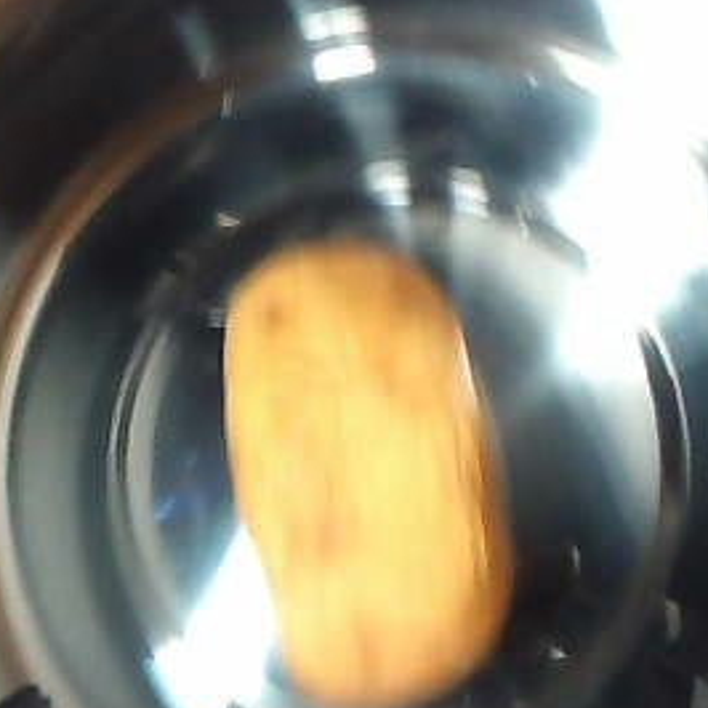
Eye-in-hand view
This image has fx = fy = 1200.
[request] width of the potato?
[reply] about 0.05 meters
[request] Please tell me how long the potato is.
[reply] about 0.09 meters
